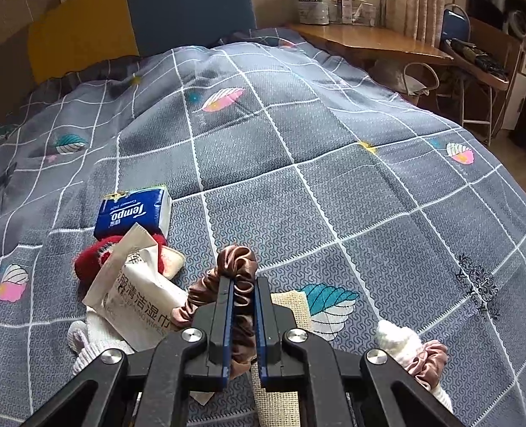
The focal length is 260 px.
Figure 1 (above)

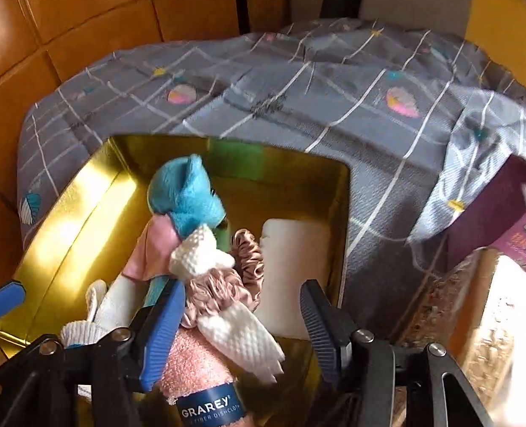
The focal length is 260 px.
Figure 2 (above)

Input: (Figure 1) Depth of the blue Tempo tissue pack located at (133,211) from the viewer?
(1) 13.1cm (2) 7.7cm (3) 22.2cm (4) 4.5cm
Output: 3
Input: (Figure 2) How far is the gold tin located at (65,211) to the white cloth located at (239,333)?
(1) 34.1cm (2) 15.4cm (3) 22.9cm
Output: 3
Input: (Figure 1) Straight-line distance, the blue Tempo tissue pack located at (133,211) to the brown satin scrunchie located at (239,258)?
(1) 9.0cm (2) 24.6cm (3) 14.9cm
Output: 3
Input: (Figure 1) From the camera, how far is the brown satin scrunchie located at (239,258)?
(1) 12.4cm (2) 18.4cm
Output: 1
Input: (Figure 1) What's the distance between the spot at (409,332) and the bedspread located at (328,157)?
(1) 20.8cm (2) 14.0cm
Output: 1
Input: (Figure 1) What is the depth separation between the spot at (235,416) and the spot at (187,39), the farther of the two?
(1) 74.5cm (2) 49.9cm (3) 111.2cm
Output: 2
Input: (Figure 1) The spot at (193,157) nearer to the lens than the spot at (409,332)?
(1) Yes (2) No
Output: 2
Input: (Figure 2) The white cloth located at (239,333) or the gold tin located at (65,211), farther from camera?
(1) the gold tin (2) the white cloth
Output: 1
